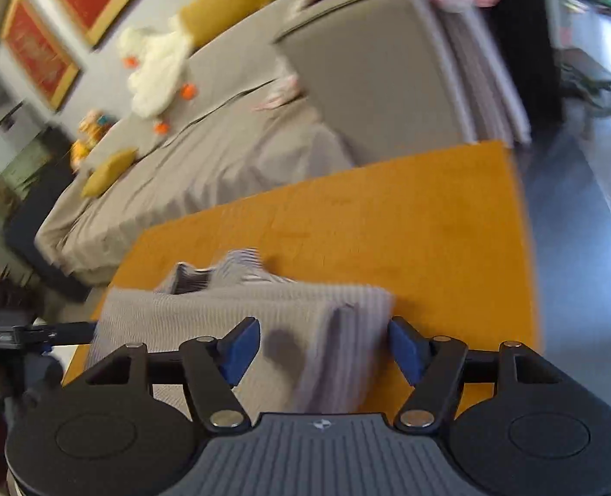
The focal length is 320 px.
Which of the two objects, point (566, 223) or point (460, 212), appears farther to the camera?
point (566, 223)

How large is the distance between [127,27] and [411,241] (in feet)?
6.158

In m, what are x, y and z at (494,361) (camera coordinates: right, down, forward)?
(0.054, 0.033, 0.077)

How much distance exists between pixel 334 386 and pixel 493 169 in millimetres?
169

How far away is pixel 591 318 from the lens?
47.2 centimetres

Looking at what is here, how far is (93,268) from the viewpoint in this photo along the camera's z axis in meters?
1.558

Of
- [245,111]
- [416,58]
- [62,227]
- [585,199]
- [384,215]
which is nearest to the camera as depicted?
[384,215]

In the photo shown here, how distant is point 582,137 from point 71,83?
2.821m

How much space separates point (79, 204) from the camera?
6.047 ft

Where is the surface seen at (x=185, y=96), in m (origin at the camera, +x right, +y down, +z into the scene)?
(-0.535, -0.664, 1.236)

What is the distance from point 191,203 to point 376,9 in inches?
25.04

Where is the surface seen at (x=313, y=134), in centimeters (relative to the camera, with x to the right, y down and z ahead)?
(1.2, -20.4, 55.6)

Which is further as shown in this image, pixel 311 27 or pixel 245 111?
pixel 245 111

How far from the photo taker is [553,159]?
29.44 inches

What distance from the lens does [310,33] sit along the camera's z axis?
1.349ft

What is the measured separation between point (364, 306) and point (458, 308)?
4.8 cm

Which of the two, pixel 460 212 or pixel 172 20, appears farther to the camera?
pixel 172 20

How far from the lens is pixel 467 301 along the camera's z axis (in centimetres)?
14.4

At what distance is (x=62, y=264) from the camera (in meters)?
1.787

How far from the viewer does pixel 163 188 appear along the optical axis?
0.904 metres

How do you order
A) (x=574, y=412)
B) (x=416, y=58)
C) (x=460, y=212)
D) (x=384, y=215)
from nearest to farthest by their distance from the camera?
(x=574, y=412) < (x=460, y=212) < (x=384, y=215) < (x=416, y=58)

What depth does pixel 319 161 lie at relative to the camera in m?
0.565
